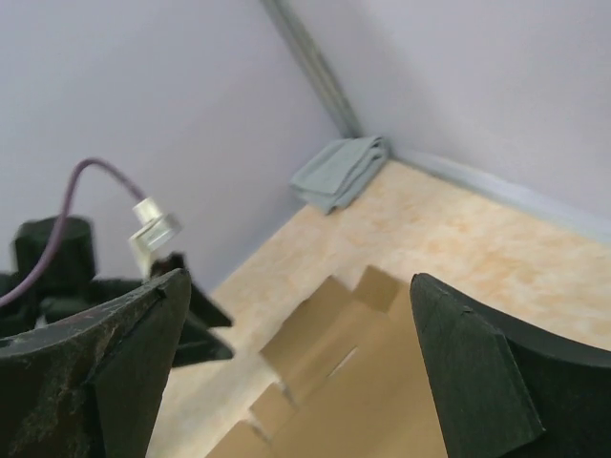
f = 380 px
closer to camera (point <132, 122> vs point <84, 322>) = Point <84, 322>.
closer to camera (point <161, 102> vs point <529, 232>) = Point <529, 232>.
closer to camera (point <561, 279> vs point <199, 197>) = Point <561, 279>.
lens-to-point <279, 360> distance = 23.7 inches.
direct distance point <561, 279>–point <161, 102> = 27.3 inches.
point <529, 232> ↔ point <199, 197> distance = 24.0 inches.
